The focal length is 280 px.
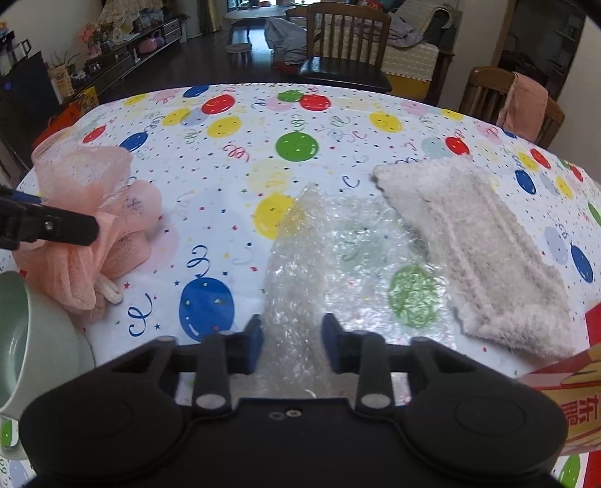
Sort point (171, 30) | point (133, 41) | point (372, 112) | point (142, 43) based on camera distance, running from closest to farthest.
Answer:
point (372, 112) → point (133, 41) → point (142, 43) → point (171, 30)

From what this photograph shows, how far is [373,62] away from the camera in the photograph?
1.207 m

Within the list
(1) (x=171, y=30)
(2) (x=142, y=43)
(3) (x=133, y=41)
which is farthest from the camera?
(1) (x=171, y=30)

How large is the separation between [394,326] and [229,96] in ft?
1.115

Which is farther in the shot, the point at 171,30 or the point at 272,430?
the point at 171,30

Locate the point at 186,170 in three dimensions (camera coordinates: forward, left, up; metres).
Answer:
(0.243, 0.104, 0.080)

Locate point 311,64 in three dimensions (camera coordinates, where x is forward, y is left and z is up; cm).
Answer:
(114.0, -7.5, 93.2)

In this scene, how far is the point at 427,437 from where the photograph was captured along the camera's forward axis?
0.043 m

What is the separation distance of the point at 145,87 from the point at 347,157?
2.713 meters

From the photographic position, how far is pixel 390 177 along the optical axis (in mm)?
231

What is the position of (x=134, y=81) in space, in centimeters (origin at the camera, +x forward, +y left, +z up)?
(209.9, 164.5, 177.0)

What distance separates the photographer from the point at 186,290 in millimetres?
177

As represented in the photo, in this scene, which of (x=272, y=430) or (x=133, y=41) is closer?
(x=272, y=430)

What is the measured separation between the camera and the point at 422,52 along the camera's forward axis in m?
1.140

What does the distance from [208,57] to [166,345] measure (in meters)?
3.207

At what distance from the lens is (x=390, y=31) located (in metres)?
1.079

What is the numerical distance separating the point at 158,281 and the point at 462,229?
0.787ft

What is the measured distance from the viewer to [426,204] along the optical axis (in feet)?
0.712

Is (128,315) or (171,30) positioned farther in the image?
(171,30)

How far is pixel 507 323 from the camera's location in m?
0.143

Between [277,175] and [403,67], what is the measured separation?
5.023ft

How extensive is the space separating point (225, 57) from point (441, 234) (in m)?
3.003

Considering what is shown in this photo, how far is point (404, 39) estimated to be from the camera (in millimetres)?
1097
